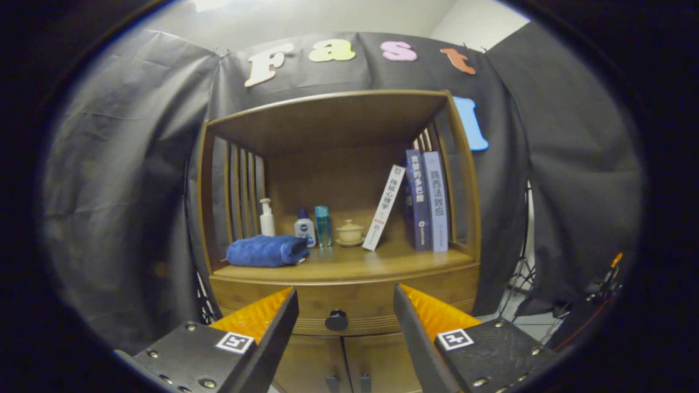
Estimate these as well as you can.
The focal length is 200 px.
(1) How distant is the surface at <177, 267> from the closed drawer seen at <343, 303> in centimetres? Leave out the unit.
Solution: 74
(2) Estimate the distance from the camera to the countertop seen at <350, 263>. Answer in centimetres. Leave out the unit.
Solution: 40
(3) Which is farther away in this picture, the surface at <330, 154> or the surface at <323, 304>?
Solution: surface at <330, 154>
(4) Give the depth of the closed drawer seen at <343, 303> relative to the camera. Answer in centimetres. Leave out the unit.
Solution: 31
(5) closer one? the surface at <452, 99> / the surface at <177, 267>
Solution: surface at <452, 99>
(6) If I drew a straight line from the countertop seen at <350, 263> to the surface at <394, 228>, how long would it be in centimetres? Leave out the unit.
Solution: 29
